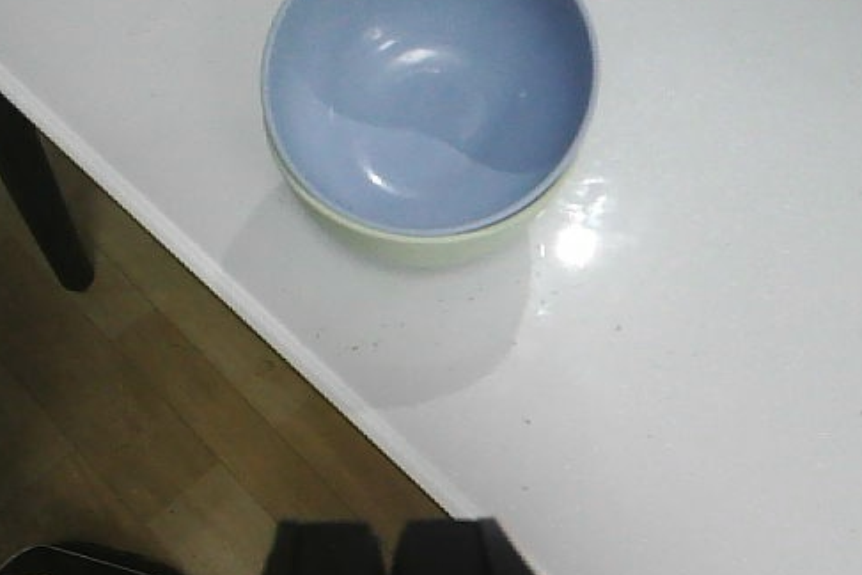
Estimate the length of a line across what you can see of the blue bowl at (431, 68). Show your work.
Actual size ≈ 13.2 cm
Opposite edges: (263, 91), (591, 91)
Apparent size = 591 − 263 = 328 px
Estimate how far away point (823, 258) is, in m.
0.400
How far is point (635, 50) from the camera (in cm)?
45.4
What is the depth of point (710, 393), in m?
0.372
